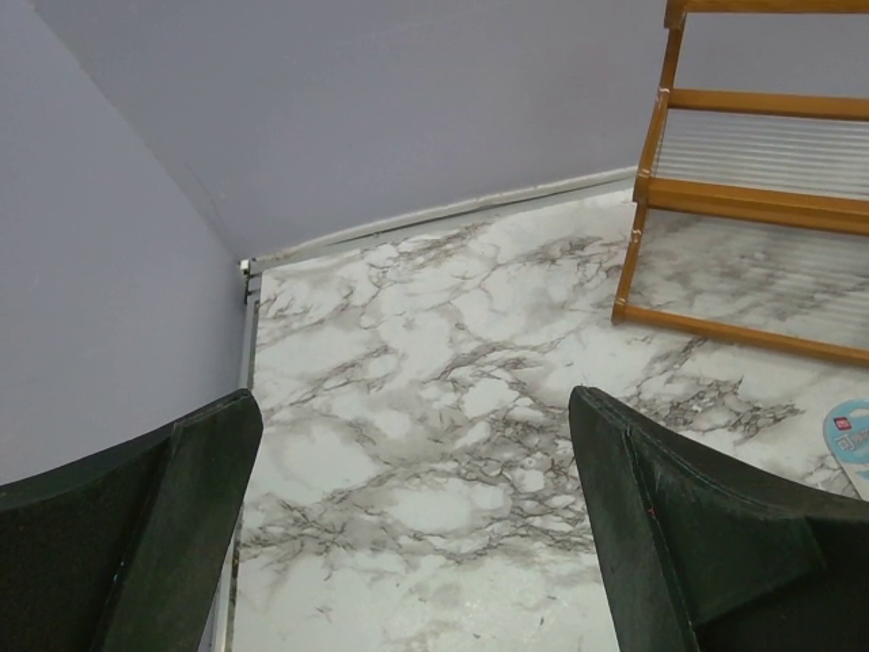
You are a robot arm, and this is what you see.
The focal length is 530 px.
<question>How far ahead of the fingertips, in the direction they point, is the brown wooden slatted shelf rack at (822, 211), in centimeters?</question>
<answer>Approx. 25.4 centimeters.</answer>
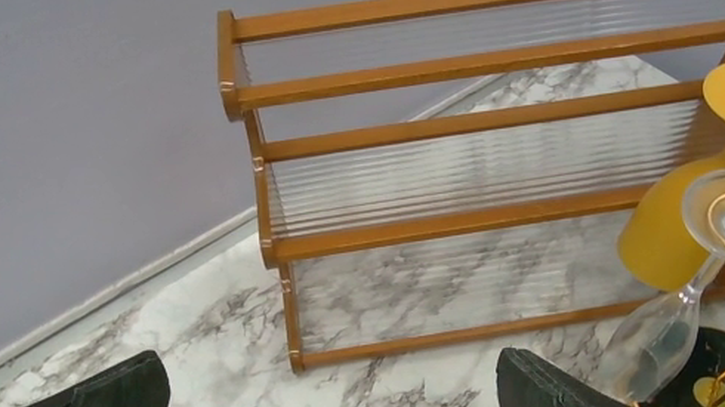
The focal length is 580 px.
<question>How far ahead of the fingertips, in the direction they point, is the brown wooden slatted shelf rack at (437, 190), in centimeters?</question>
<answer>Approx. 34.7 centimeters.</answer>
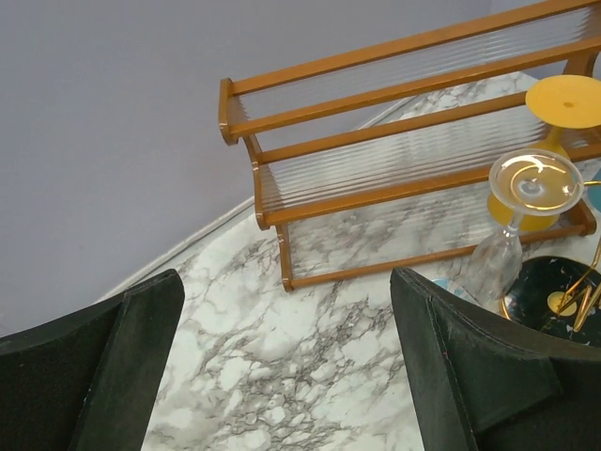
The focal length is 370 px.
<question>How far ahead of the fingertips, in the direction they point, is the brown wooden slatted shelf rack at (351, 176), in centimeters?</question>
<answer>Approx. 34.2 centimeters.</answer>
